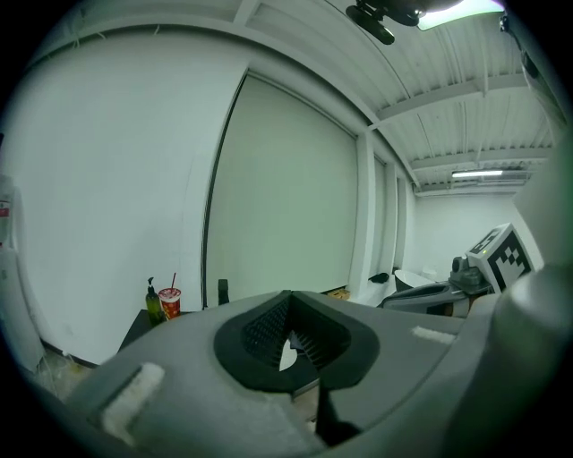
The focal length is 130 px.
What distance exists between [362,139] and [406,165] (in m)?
1.52

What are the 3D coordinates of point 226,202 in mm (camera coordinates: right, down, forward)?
(-394, -146, 815)

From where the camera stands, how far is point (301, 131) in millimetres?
1079

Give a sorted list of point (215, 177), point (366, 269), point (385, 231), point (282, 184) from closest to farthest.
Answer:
point (215, 177) < point (282, 184) < point (366, 269) < point (385, 231)

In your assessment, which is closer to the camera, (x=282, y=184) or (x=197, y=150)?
(x=197, y=150)

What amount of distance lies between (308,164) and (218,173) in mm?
748

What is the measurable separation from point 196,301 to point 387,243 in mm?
2535

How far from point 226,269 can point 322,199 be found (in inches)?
39.16

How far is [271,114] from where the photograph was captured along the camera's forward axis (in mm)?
924

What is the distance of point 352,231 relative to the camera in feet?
4.91

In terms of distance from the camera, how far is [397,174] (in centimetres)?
229.9

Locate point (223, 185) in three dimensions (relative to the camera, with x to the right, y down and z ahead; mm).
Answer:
(-411, -255, 798)

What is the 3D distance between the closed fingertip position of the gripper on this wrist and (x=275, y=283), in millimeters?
999

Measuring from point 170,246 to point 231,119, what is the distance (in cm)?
91.1

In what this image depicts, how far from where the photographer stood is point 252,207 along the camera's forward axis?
0.91 metres

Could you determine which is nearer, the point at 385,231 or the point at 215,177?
the point at 215,177

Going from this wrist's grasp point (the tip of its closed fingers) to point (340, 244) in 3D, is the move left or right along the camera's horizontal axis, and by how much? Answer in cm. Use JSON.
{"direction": "right", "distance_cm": 56.9}

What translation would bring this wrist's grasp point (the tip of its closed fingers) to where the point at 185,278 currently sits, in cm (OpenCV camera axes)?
(-50.0, 20.6, 42.5)

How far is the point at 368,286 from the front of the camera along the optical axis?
1.68 metres

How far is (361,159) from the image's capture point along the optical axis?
1.49 metres

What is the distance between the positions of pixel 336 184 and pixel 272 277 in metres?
1.09

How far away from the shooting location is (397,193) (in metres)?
2.44

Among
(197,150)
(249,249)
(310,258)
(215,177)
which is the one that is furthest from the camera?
(310,258)

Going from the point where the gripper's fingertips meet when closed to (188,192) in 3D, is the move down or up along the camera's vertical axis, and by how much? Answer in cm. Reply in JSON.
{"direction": "up", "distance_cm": 20.7}

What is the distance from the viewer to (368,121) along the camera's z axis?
4.497 ft

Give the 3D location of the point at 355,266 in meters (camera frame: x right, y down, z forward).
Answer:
(0.797, 0.478, 1.436)

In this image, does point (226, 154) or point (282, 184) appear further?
point (282, 184)
